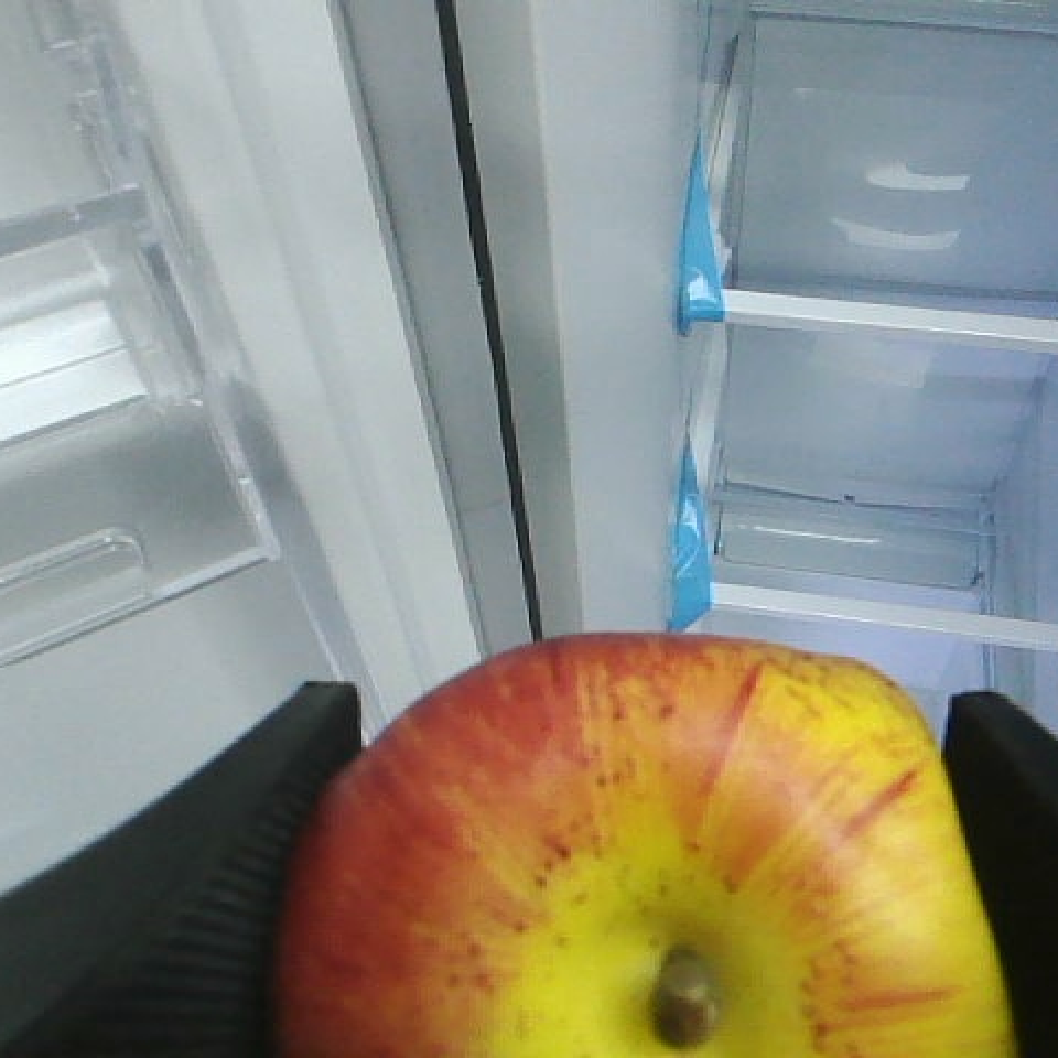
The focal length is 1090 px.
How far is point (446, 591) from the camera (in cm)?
36.1
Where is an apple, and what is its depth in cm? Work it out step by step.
Pixel: (651, 862)
Endpoints: (305, 846), (964, 846)
Apparent span = 964 − 305 = 659 px
Actual span ≈ 5.8 cm
Depth = focal length × actual span ÷ apparent span = 1090 × 5.8 ÷ 659 = 9.6 cm
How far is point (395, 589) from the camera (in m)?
0.33
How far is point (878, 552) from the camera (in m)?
1.15
